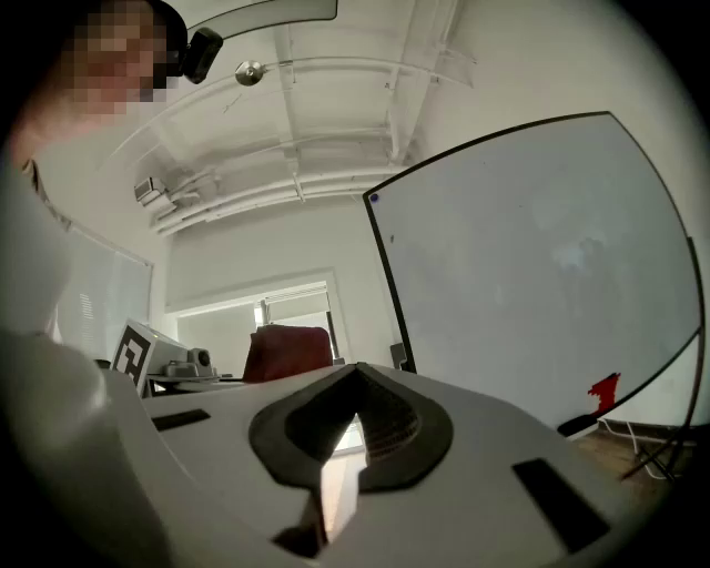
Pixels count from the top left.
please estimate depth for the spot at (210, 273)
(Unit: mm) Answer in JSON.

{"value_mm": 1599}

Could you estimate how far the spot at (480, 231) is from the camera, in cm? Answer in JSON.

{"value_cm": 36.8}

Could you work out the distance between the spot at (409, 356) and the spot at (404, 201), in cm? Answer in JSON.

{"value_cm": 46.7}

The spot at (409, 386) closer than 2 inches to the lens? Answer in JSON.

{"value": false}

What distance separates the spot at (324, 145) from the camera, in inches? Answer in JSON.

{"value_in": 74.4}

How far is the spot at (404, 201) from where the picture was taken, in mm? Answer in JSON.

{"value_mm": 488}

